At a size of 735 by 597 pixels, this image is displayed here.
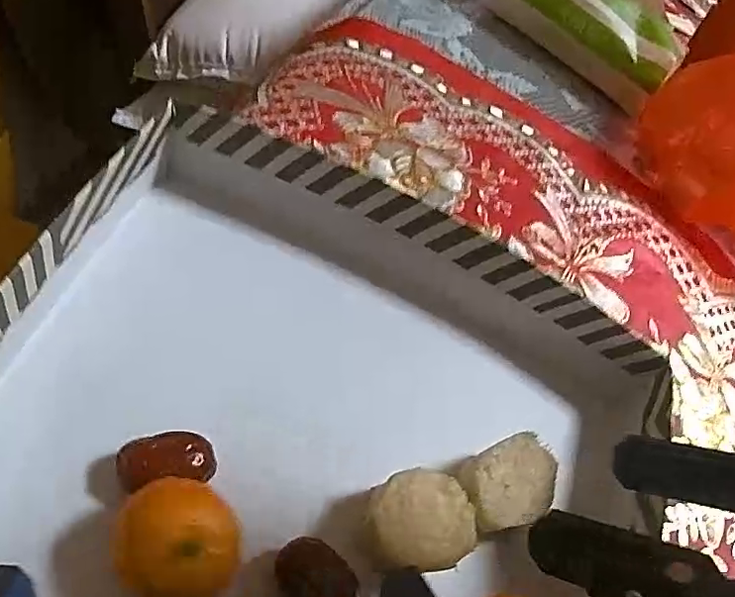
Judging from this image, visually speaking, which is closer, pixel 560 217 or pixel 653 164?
pixel 560 217

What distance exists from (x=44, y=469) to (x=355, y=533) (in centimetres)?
9.9

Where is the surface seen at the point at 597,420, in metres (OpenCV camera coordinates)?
(0.100, 0.046, 0.244)

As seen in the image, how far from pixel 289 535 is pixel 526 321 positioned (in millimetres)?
127

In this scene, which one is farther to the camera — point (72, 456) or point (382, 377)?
point (382, 377)

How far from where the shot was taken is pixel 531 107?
0.388 meters

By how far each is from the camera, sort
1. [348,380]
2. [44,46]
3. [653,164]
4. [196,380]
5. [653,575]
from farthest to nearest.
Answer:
1. [44,46]
2. [653,164]
3. [348,380]
4. [196,380]
5. [653,575]

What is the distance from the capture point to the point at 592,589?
0.134 metres

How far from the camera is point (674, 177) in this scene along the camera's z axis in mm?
376

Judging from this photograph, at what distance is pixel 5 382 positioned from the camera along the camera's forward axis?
166mm

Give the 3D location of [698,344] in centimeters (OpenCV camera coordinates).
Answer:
(19.3, 1.6, 31.5)

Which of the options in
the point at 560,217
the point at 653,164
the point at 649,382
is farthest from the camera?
the point at 653,164

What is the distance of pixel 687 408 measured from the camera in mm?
280

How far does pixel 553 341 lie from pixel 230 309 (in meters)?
0.129

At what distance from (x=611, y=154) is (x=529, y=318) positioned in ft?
0.749

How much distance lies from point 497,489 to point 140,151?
16.9cm

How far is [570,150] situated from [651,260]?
0.276ft

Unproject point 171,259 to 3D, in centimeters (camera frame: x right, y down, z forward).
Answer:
(-7.1, -1.5, 21.6)

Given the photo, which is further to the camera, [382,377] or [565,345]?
[565,345]

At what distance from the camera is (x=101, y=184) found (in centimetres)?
18.5

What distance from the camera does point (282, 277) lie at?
22.8 cm

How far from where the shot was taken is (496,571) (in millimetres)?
191

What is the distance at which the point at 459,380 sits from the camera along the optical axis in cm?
23.0
